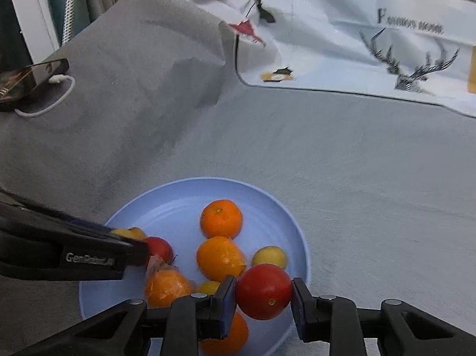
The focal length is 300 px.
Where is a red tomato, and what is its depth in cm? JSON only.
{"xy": [263, 288], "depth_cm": 12.8}
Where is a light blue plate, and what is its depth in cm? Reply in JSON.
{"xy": [167, 212], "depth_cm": 28.4}
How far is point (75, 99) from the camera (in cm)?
23.6
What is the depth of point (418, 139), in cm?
35.4
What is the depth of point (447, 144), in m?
0.342
